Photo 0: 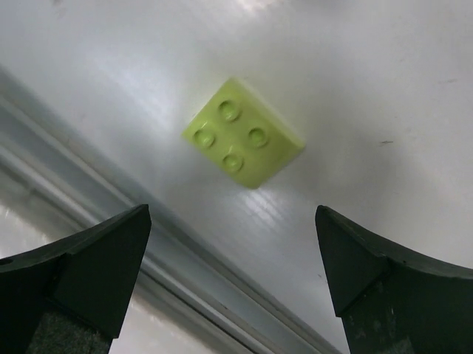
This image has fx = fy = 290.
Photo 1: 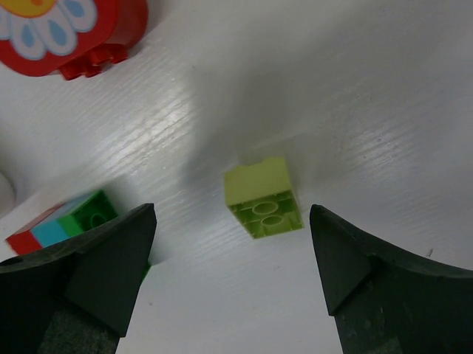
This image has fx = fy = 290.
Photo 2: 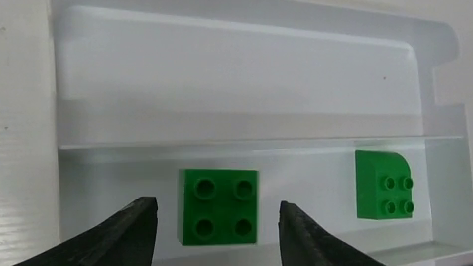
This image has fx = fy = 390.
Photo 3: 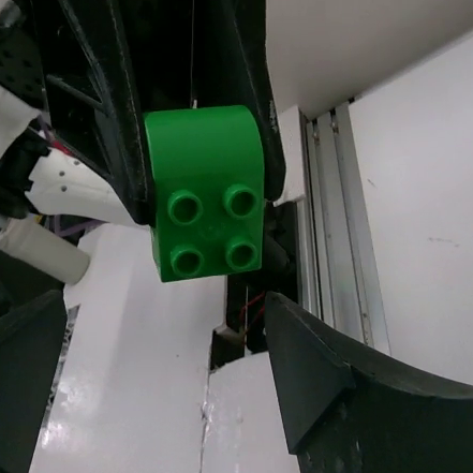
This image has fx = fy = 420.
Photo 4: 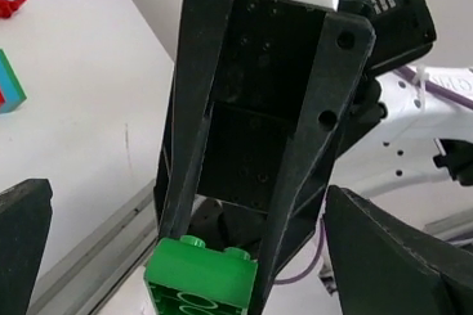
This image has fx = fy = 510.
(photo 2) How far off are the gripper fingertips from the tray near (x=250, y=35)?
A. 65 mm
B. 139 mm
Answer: B
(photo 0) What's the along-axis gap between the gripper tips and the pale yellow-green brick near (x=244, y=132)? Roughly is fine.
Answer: 8 mm
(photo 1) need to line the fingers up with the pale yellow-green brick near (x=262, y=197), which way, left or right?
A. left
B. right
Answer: B
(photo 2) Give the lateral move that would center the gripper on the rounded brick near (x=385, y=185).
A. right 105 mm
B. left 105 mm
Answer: A
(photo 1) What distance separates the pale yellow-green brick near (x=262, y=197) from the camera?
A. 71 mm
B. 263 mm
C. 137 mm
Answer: C
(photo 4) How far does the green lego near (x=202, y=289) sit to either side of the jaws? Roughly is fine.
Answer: right 6 mm
